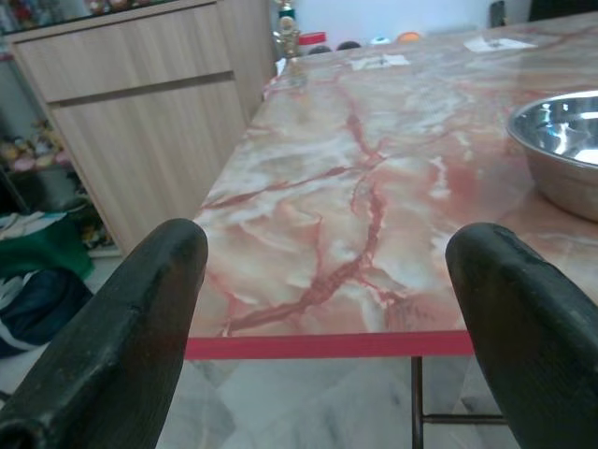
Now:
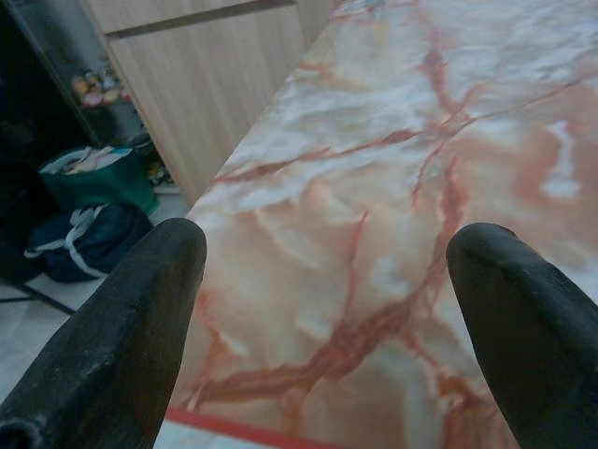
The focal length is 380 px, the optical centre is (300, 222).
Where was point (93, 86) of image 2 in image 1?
[24, 152]
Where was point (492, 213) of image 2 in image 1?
[402, 210]
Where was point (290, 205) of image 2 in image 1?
[265, 218]
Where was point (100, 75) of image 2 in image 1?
[31, 141]
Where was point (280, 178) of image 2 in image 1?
[254, 202]
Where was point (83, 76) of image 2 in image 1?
[13, 142]
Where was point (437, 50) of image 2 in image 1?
[355, 114]
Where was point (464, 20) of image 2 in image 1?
[372, 93]
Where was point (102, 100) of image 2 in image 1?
[34, 166]
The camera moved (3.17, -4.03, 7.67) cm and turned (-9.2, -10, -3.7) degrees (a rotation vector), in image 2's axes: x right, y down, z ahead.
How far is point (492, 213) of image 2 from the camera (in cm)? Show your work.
Same point in image 1: (402, 210)
Lens distortion: small
Without the rotation = (402, 210) rotated by (9.2, 10, 3.7) degrees = (483, 155)
Disparity in y = 155 - 213 = -58 px
Pixels from centre = 155 - 222 = -67 px
Depth = (focal length × move down - pixels from centre × move ahead) / disparity = (380 × (-4.03) - (-67) × 7.67) / (-58) = (-1531.4 - (-513.89)) / (-58) = -1017.51 / (-58) = 17.5 cm
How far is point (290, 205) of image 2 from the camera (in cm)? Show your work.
Same point in image 1: (265, 218)
Lens distortion: small
Without the rotation = (265, 218) rotated by (9.2, 10, 3.7) degrees = (334, 156)
Disparity in y = 156 - 205 = -49 px
Pixels from centre = 156 - 222 = -66 px
Depth = (focal length × move down - pixels from centre × move ahead) / disparity = (380 × (-4.03) - (-66) × 7.67) / (-49) = (-1531.4 - (-506.22)) / (-49) = -1025.18 / (-49) = 20.9 cm
